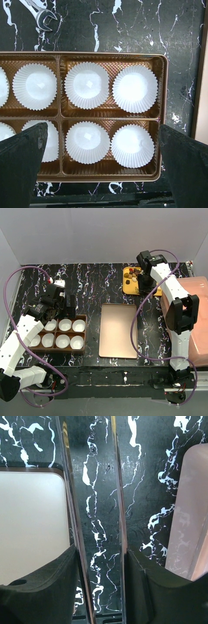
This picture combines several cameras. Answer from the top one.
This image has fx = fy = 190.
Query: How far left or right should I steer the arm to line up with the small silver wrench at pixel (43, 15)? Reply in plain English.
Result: The arm's lateral step to align the jaws with the small silver wrench at pixel (43, 15) is 9.9 centimetres to the left.
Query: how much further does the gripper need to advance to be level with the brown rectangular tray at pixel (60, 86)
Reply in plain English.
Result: The along-axis distance from the fingertips to the brown rectangular tray at pixel (60, 86) works out to 12.6 centimetres.
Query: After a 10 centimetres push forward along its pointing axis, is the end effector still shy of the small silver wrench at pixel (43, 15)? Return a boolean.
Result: True
